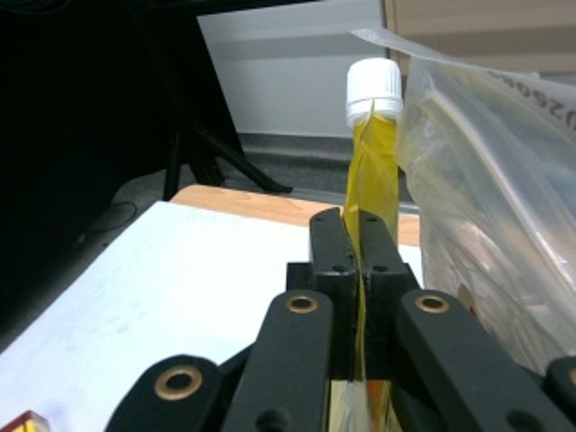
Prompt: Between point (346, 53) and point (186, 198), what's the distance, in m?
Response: My estimate is 0.97m.

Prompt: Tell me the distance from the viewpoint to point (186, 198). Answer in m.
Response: That's 0.58m.

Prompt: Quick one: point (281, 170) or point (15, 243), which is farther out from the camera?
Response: Point (281, 170) is further away.

